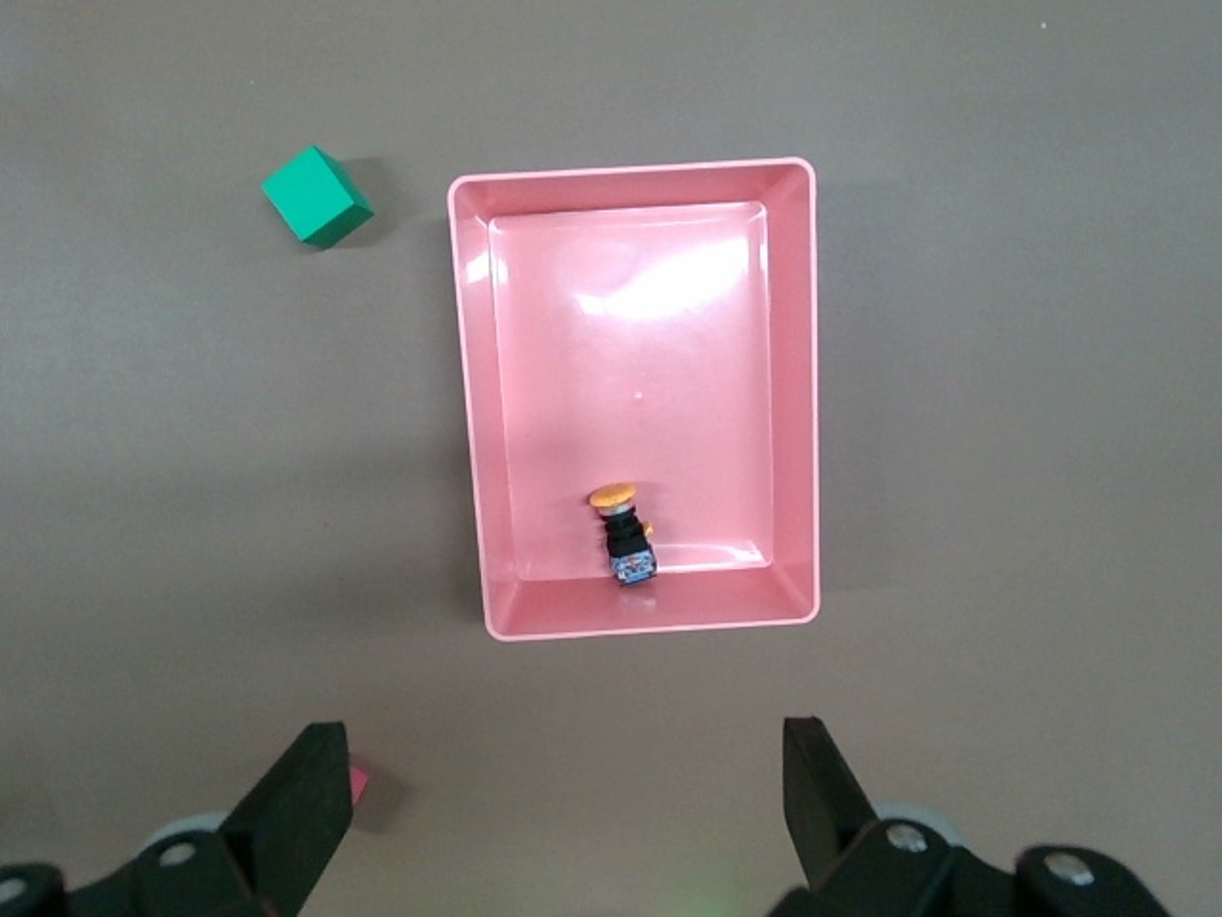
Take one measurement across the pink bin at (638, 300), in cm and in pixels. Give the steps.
Actual span ≈ 32.3 cm
Opposite edges: (630, 169), (655, 631)
Span in the image = √((655 − 630)² + (631 − 169)²) = 463 px
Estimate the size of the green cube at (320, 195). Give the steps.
Actual span ≈ 5.5 cm
Opposite edges: (287, 220), (349, 175)
Span in the image = √((349 − 287)² + (220 − 175)²) = 77 px
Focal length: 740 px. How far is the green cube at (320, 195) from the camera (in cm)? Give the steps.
Depth = focal length × actual span / span in the image = 740 × 5.5 / 77 = 52.9 cm
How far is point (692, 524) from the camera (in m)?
0.622
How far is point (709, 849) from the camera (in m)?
0.675
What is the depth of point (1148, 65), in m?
0.559
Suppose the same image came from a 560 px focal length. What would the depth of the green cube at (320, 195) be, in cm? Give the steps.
Depth = focal length × actual span / span in the image = 560 × 5.5 / 77 = 40.0 cm
